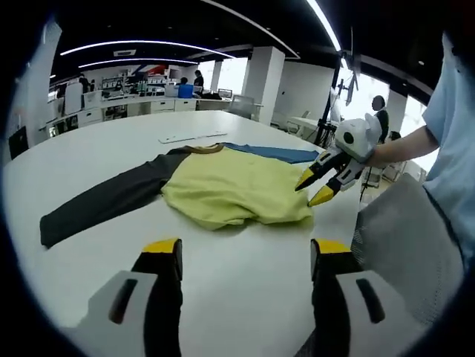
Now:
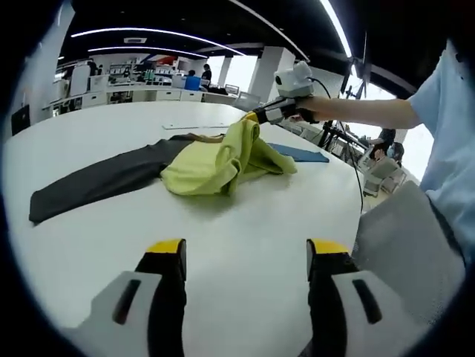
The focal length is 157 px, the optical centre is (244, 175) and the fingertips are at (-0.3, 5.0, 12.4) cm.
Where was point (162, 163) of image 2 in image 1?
[162, 179]
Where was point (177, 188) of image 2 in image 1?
[178, 203]
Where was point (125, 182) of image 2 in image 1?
[127, 201]
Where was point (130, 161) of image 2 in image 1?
[131, 179]
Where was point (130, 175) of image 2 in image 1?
[132, 193]
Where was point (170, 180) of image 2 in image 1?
[170, 195]
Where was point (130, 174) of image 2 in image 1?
[132, 193]
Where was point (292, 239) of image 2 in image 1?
[294, 242]
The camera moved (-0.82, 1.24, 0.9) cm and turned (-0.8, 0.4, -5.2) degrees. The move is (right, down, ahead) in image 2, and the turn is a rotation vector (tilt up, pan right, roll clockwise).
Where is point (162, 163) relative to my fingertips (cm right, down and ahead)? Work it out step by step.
Match in image 1: (162, 179)
Lens distortion: small
With the camera's turn undone = (162, 179) rotated by (0.8, -0.4, 5.2) degrees = (161, 169)
Disparity in y = 169 - 163 = 6 px, too small to triangulate
Depth ≈ 26.7 cm
Right of the camera ≈ -15.4 cm
Down from the camera ≈ -2.1 cm
From the fingertips = (right, down, depth) - fingertips = (-15.4, -2.1, 26.7) - (-0.3, 5.0, 12.4) = (-15.1, -7.1, 14.3) cm
Would the fingertips close on that exact spot? no
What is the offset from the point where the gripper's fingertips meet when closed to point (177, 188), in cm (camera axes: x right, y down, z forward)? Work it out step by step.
Match in image 1: (178, 203)
Lens distortion: small
With the camera's turn undone = (178, 203) rotated by (0.8, -0.4, 5.2) degrees = (175, 195)
Disparity in y = 195 - 188 = 7 px, too small to triangulate
Depth ≈ 22.9 cm
Right of the camera ≈ -10.4 cm
Down from the camera ≈ 2.1 cm
From the fingertips = (right, down, depth) - fingertips = (-10.4, 2.1, 22.9) - (-0.3, 5.0, 12.4) = (-10.1, -2.9, 10.5) cm
Would the fingertips close on that exact spot? no
